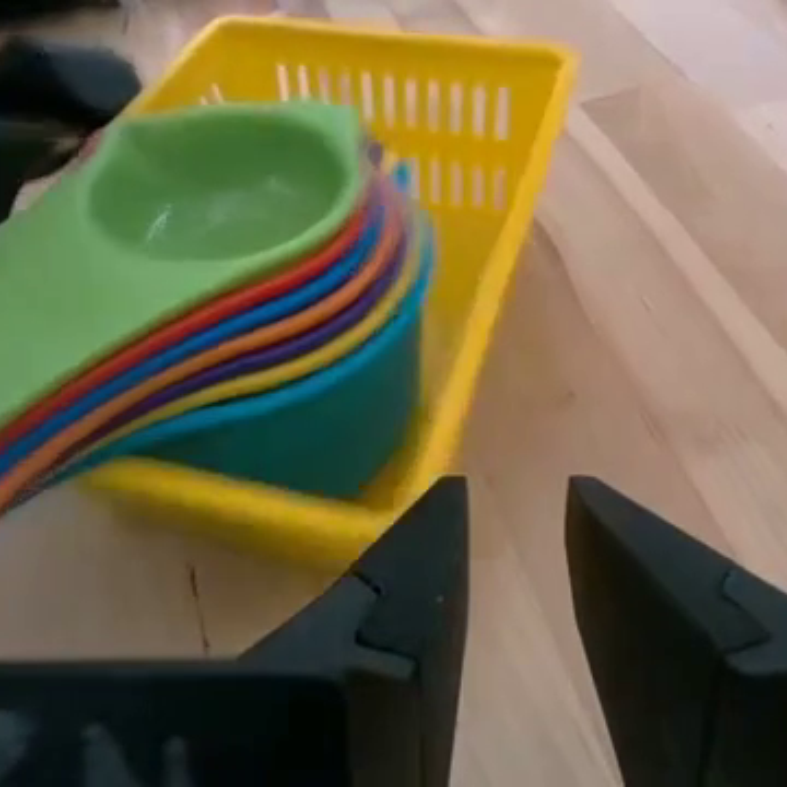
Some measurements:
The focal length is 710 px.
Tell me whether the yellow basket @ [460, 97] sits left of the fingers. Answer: Yes.
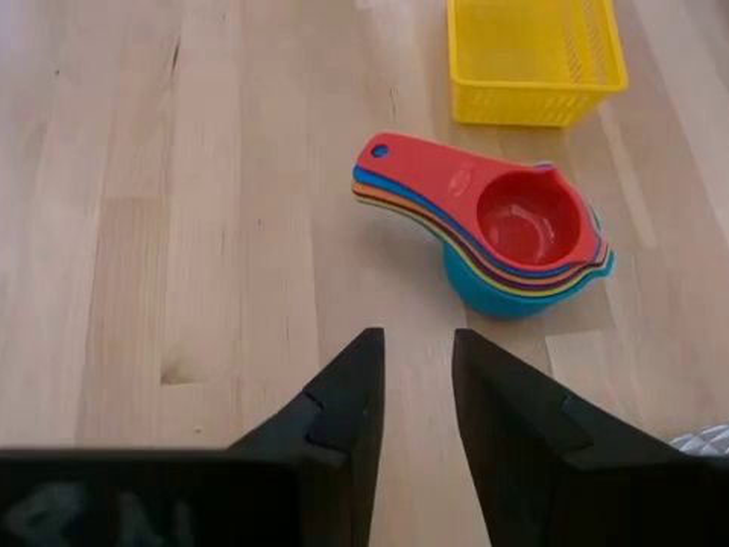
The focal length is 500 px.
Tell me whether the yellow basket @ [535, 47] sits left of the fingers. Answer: No.
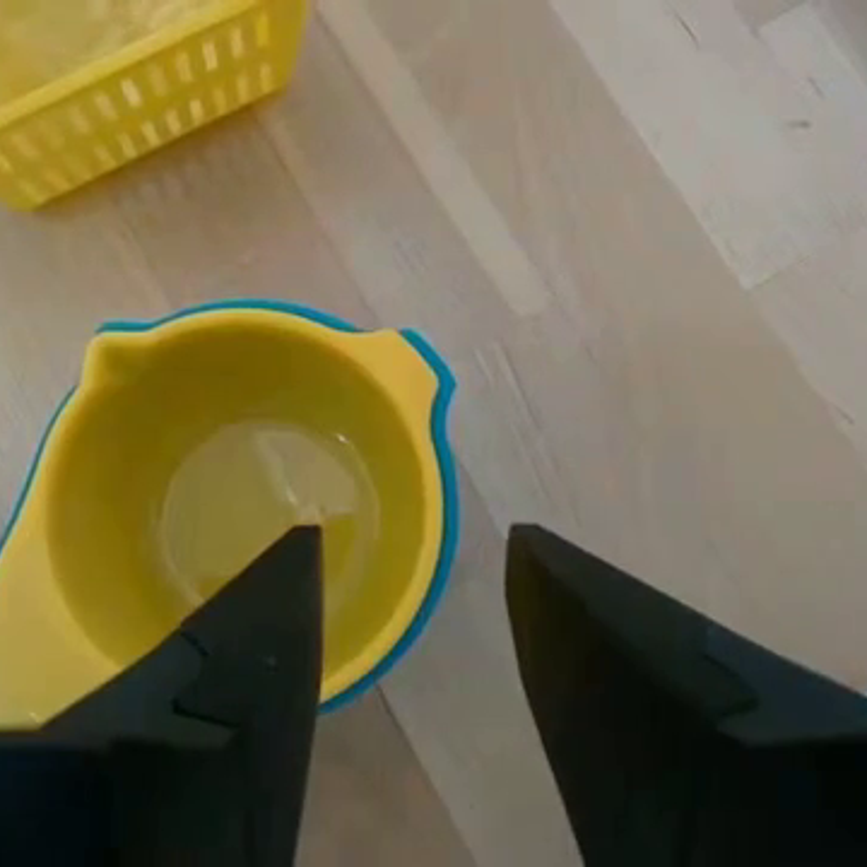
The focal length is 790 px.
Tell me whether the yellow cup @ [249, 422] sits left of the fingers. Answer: Yes.
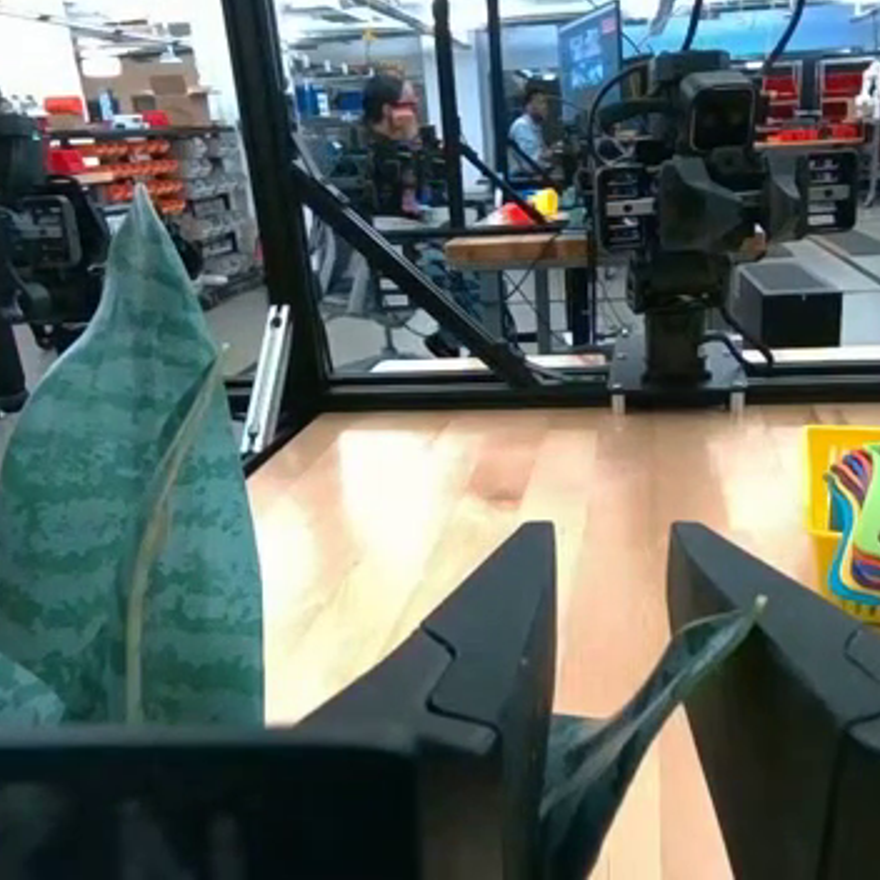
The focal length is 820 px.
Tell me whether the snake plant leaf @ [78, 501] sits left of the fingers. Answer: Yes.
